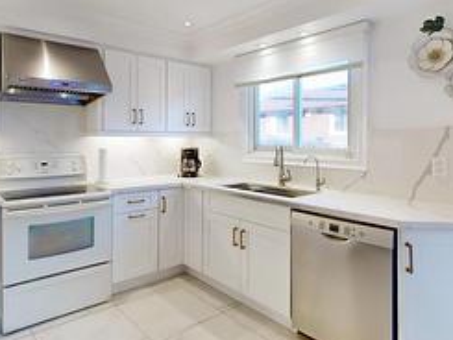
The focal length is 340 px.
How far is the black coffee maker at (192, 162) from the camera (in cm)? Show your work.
Edges: (190, 147), (190, 177)
Real span ≈ 33.5 cm
Apparent span = 177 − 147 = 30 px
Distance = focal length × real span / apparent span = 340 × 33.5 / 30 = 379.7 cm
